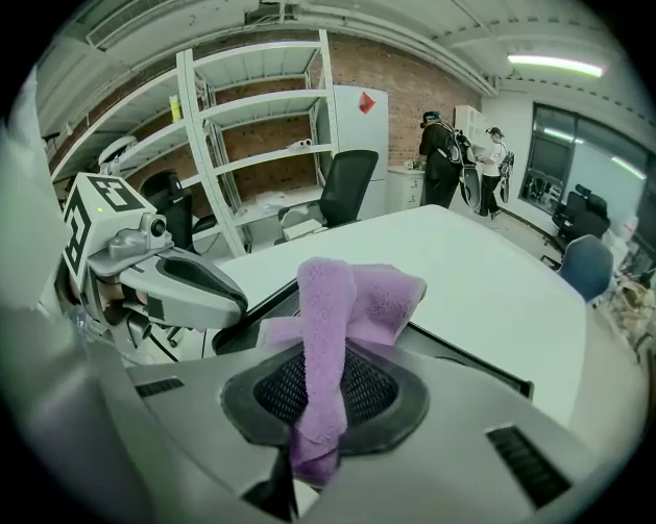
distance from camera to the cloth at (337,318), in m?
0.078 meters.
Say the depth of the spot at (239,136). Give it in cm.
124.7 centimeters.
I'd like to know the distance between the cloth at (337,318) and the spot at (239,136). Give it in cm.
199.6 centimeters.
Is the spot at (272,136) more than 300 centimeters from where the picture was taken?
No.
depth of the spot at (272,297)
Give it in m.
0.154 meters.
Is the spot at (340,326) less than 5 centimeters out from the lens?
No.
